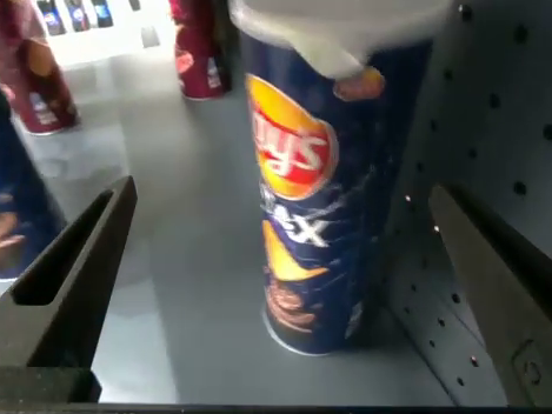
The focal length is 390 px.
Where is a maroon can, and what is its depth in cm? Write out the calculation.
Location: (201, 61)
Edge pixels: (175, 47), (217, 39)
Size in pixels = √((217 - 175)² + (47 - 39)²) = 43 px
True size ≈ 5.3 cm
Distance from the camera = focal length · true size / size in pixels = 390 · 5.3 / 43 = 48.1 cm
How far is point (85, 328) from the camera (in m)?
0.088
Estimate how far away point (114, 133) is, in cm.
49.0
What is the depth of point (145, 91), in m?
0.568
